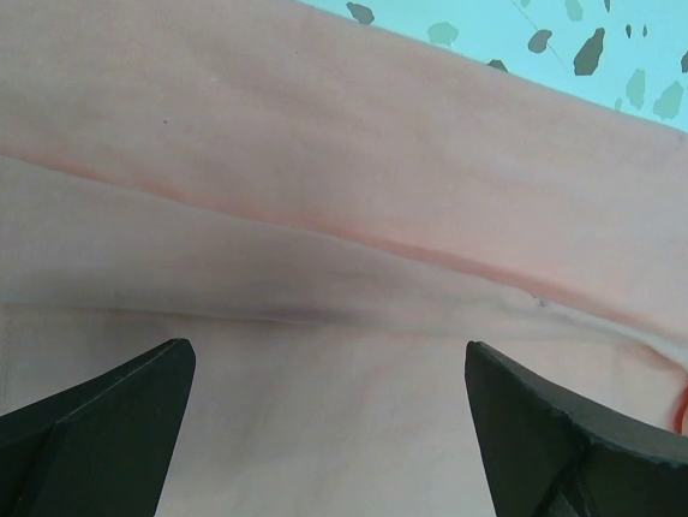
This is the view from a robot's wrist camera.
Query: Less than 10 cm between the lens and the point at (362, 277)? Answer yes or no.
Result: no
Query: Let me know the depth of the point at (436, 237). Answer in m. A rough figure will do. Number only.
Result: 0.21
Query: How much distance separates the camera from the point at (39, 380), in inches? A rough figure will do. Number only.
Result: 6
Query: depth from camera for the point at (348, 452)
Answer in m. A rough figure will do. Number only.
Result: 0.21
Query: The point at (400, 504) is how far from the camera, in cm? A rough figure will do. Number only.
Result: 23
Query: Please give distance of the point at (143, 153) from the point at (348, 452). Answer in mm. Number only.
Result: 152
